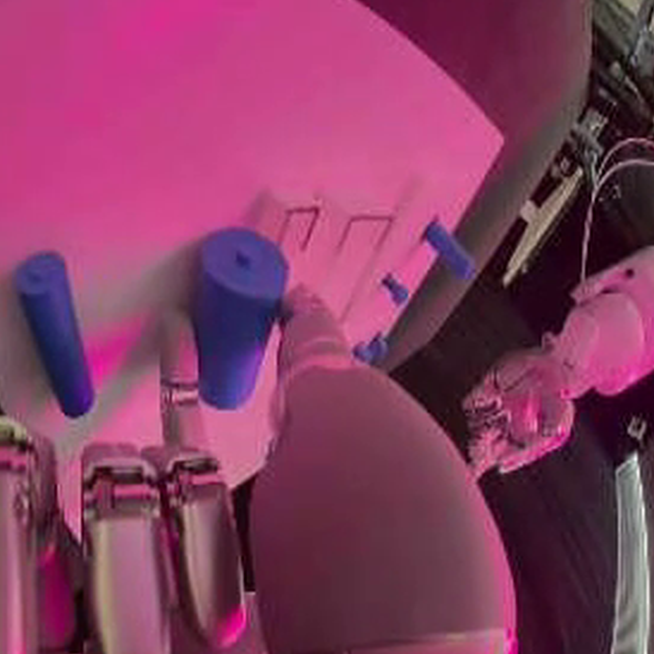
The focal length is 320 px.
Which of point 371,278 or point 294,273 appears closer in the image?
point 294,273

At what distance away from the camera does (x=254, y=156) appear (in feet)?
0.366

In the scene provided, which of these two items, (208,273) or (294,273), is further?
(294,273)

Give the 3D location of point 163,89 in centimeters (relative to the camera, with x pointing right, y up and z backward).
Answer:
(-4.1, 5.5, -7.4)

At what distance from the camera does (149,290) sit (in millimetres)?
107

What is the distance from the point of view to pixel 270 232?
0.129 meters

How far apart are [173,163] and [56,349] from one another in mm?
57

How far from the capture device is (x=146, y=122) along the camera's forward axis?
76 mm

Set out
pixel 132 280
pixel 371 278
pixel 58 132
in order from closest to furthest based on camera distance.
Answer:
1. pixel 58 132
2. pixel 132 280
3. pixel 371 278

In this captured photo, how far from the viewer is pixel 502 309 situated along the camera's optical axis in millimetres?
1834

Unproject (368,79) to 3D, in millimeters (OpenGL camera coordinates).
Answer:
(21, 85, -130)

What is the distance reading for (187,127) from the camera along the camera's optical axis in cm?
8.7

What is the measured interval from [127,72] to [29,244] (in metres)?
0.046

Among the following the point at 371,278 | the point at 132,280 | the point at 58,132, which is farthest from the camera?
the point at 371,278

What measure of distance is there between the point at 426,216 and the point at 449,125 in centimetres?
6.4

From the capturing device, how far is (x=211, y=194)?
10.7 cm

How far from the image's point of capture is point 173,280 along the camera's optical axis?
0.376 feet

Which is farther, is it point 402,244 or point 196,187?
point 402,244

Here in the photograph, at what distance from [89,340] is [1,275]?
1.61 inches

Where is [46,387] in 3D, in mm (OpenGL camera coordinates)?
(-102, -13, -87)

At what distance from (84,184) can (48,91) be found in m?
0.024

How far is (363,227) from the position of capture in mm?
159

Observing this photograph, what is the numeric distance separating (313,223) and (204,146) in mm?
56
